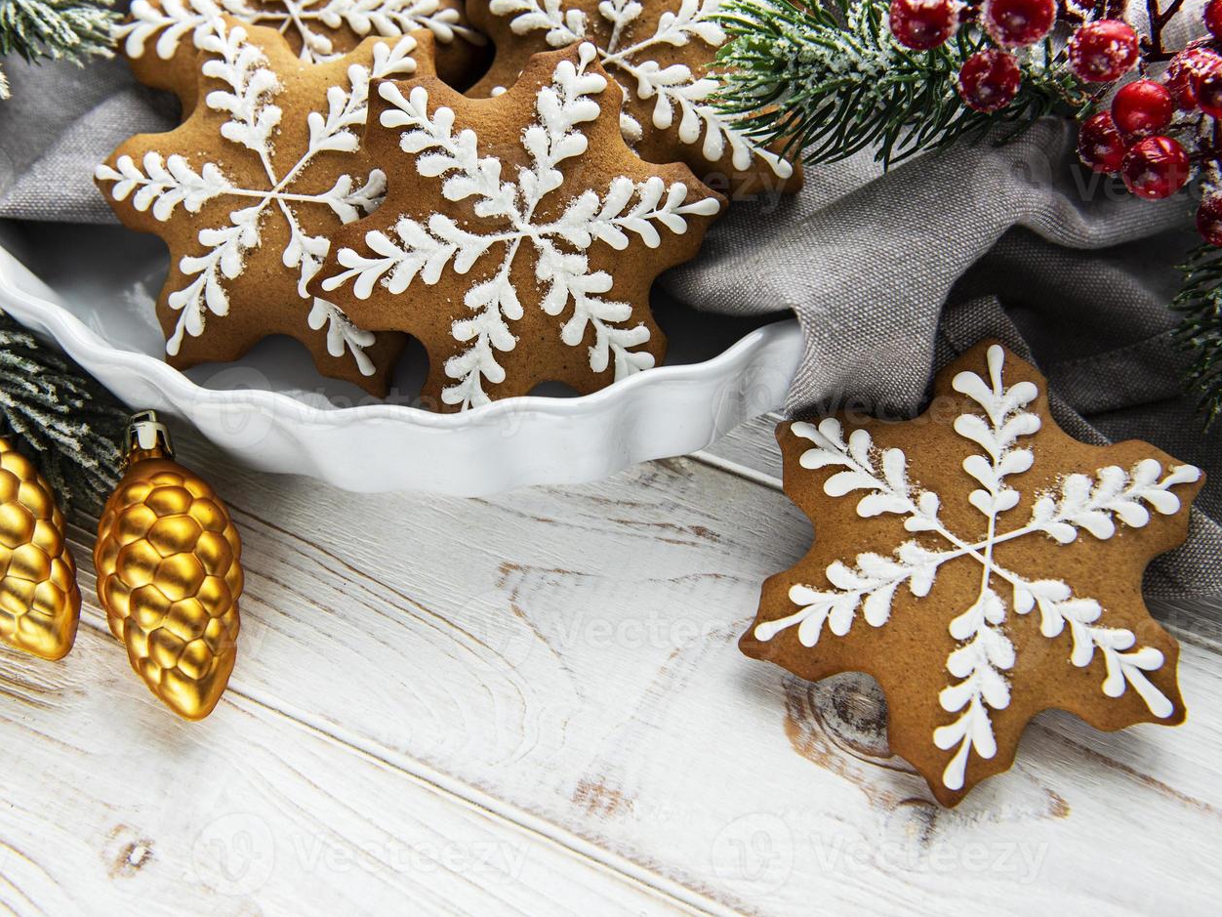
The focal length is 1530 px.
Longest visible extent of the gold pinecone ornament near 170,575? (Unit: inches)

3.2 in

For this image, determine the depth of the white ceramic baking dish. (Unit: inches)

15.2 in

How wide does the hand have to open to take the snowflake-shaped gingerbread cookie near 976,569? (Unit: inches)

4.4 in

